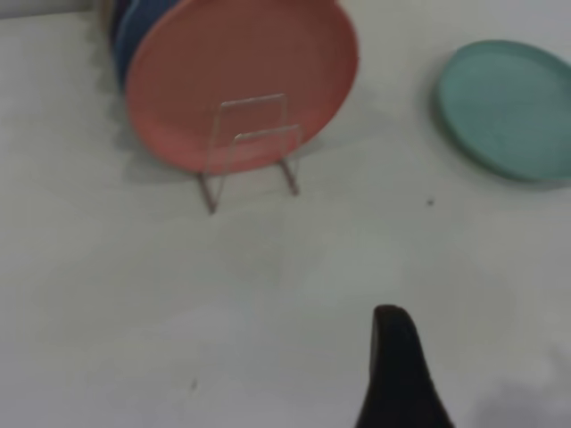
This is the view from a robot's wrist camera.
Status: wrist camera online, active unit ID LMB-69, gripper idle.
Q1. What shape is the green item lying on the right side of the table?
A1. It is round, like a disc, though part of it is cut off by the edge of the photo.

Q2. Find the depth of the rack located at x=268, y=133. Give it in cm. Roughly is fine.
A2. 51

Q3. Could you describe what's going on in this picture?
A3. A pale tabletop is seen from above, with a wire rack holding plates near the top left, a reddish one in front and a dark blue one behind it. A green plate sits on the right, and a dark gripper finger pokes in from the bottom edge.

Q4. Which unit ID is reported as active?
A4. The active unit ID is LMB-69.

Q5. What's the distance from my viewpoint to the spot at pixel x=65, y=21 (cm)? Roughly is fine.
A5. 60

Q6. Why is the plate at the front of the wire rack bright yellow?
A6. The plate at the front of the rack isn't yellow; it's a reddish, salmon-like colour.

